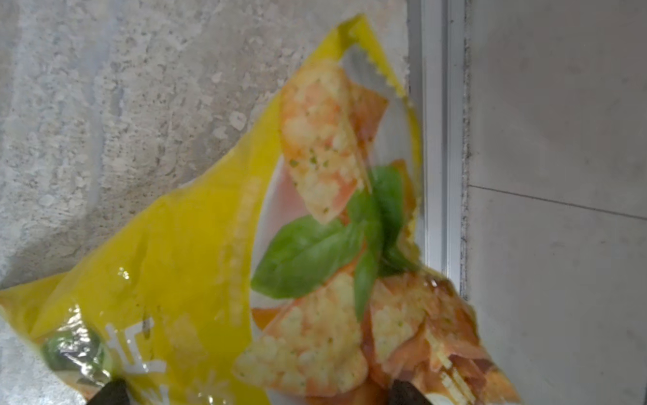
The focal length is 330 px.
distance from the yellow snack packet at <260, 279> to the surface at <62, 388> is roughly 10 centimetres
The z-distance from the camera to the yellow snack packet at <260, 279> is 8 centimetres.
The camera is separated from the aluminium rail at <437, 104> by 20 centimetres.
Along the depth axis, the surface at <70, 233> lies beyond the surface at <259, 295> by 2 centimetres.
